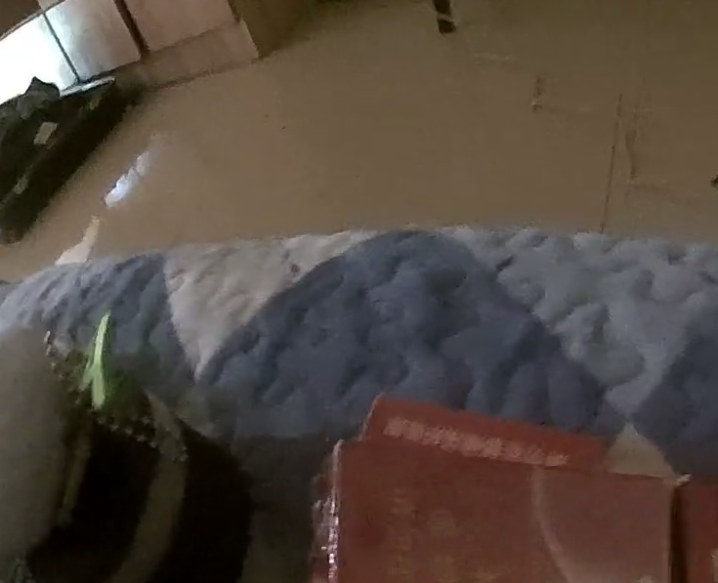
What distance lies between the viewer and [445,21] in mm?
1444

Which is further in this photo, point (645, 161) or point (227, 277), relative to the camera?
point (645, 161)

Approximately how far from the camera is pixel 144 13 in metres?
1.57

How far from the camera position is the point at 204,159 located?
143.1cm

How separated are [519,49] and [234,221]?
0.75 m

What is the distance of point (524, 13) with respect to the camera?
1427 mm

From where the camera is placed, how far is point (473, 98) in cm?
123.8

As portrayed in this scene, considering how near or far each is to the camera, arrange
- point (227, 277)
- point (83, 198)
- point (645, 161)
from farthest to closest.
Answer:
point (83, 198)
point (645, 161)
point (227, 277)

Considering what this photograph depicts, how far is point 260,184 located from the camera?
4.172ft

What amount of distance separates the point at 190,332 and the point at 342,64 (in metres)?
1.44

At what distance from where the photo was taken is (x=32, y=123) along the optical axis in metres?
1.66

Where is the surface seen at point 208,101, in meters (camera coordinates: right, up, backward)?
(-0.450, 0.556, -1.645)

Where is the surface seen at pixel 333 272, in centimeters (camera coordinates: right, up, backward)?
(-0.8, 0.6, -19.4)

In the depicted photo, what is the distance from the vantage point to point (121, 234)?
136.0 cm

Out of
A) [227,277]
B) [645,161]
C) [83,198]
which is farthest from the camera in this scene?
[83,198]

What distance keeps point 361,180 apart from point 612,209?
1.576 feet

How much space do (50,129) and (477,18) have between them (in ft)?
4.25

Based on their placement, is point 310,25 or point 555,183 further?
point 310,25

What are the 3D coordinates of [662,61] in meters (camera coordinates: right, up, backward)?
(0.627, 0.546, -1.144)

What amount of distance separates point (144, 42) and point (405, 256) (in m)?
1.80

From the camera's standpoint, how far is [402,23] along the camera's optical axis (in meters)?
1.57

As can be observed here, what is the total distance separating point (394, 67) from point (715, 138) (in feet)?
2.53

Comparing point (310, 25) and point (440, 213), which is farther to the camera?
point (310, 25)
